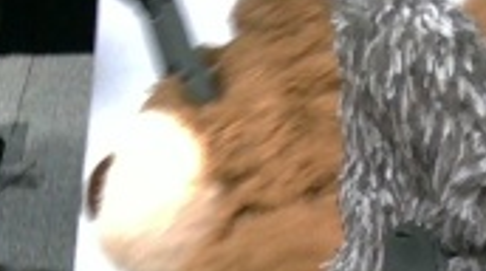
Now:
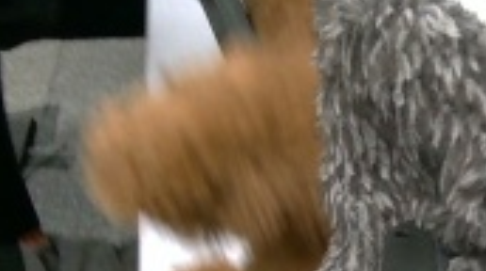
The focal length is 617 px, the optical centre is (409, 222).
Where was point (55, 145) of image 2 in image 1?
[23, 163]
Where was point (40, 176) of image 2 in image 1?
[7, 195]
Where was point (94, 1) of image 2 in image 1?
[61, 16]
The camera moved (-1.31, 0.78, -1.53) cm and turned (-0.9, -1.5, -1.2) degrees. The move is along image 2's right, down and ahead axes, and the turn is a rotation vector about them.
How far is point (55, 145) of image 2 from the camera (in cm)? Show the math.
Same point in image 1: (23, 163)
Lens distortion: small
With the camera's turn undone = (23, 163) rotated by (0.9, 1.5, 1.2) degrees = (46, 146)
Disparity in x = 46 - 55 = -9 px, too small to triangulate
Estimated depth ≈ 137.1 cm
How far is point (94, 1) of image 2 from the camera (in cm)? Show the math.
Same point in image 1: (61, 16)
Lens distortion: small
With the camera's turn undone = (61, 16) rotated by (0.9, 1.5, 1.2) degrees = (85, 1)
Disparity in x = 85 - 94 = -9 px, too small to triangulate
Estimated depth ≈ 123.3 cm
